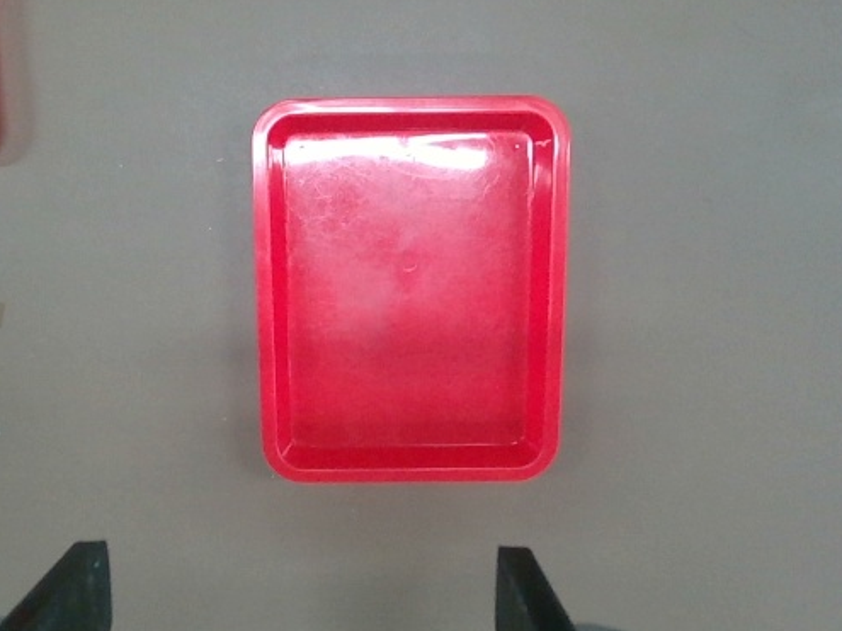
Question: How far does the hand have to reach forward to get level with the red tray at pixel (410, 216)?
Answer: 17.0 inches

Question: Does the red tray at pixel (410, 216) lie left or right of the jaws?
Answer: Right

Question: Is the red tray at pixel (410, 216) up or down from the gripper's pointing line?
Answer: Up

